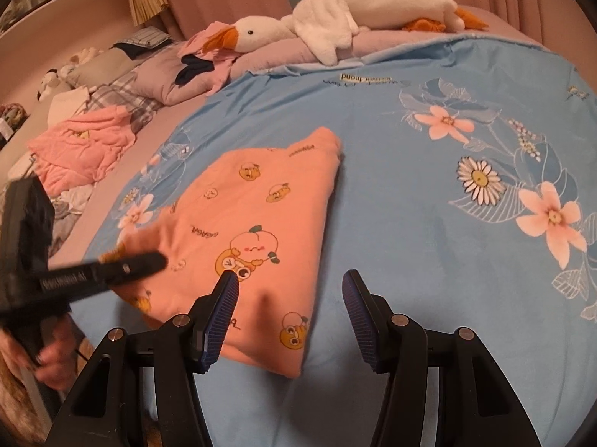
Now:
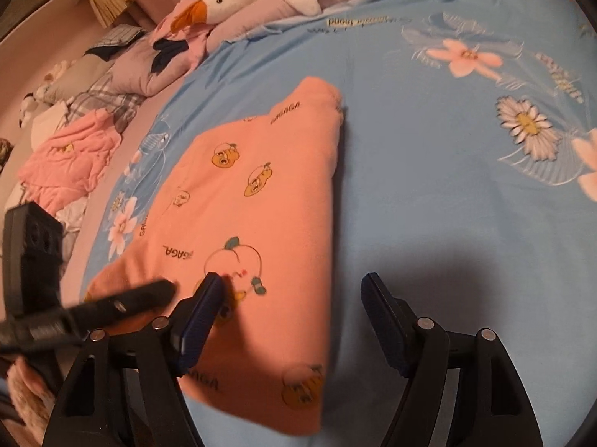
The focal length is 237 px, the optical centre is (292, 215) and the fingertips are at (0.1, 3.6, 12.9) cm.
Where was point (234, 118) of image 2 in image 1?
[257, 145]
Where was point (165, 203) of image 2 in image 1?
[196, 194]
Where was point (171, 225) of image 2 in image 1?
[200, 211]
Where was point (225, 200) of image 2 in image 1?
[249, 202]
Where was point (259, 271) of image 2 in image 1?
[275, 248]
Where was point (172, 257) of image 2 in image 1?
[197, 235]
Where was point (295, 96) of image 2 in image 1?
[310, 139]
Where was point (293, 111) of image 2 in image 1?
[308, 151]
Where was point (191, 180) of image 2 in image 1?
[220, 182]
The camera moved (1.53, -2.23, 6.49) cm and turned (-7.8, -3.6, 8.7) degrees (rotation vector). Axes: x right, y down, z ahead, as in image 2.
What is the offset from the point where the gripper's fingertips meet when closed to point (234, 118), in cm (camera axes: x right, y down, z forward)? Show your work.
Same point in image 1: (257, 145)
Lens distortion: too large to triangulate
Depth: about 27.0 cm
Right of the camera: about -7.2 cm
Down from the camera: about -12.0 cm
From the fingertips = (right, down, depth) - fingertips = (-7.2, -12.0, 27.0) - (0.1, 3.6, 12.9) = (-7.3, -15.6, 14.1) cm
Between the fingers? no
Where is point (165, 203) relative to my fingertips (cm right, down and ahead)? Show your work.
Same point in image 1: (196, 194)
Lens distortion: too large to triangulate
Depth: about 18.1 cm
Right of the camera: about -10.8 cm
Down from the camera: about -1.1 cm
From the fingertips = (right, down, depth) - fingertips = (-10.8, -1.1, 18.1) - (0.1, 3.6, 12.9) = (-10.9, -4.7, 5.2) cm
Between the fingers? no
